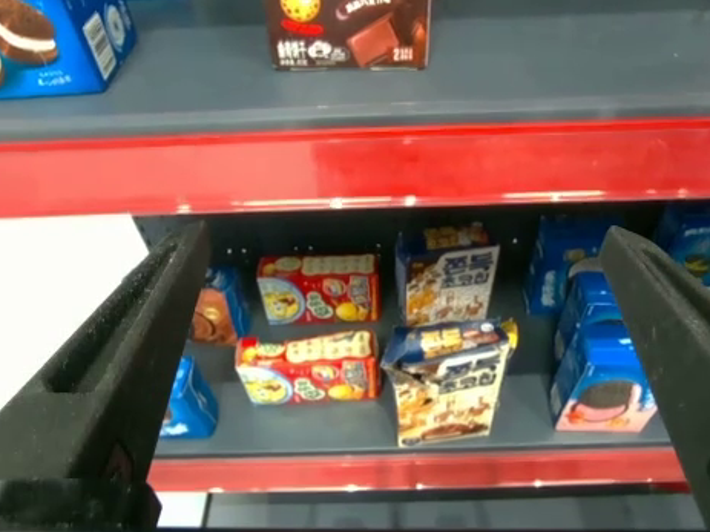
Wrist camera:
(1) From the camera's point of view, is point (551, 422) or point (335, 318) farther away? Tell me briefly.
Solution: Point (335, 318), I'd say.
(2) Estimate how far from the lens point (350, 385) is. Tell me briefly.
Solution: About 0.579 m.
(3) Find the depth of point (241, 465). Tell me briefly.
Solution: I'd estimate 0.576 m.
(4) Quick one: depth of point (681, 402)? Tell me briefly.
Solution: Roughly 0.094 m.
(5) Looking at this photo, what's the depth of point (608, 40)? Tell me briefly.
Solution: About 0.291 m from the camera.
(6) Compute the depth of point (287, 143) in camera coordinates. Tell me briefly.
Solution: About 0.244 m from the camera.
(7) Can you estimate how far point (551, 422) is from point (681, 402)? Tell me briefly.
Solution: I'd say 0.535 m.
